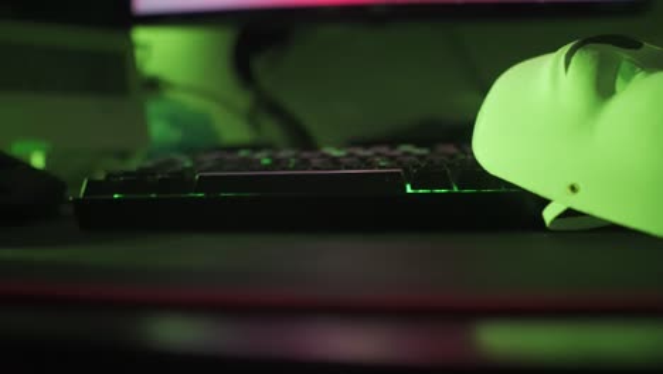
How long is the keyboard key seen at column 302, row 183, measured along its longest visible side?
~116 mm
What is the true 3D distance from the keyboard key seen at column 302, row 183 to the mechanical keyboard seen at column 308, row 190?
~7 mm
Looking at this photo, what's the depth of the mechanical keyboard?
~459 mm
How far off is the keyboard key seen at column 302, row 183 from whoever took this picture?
~463 mm
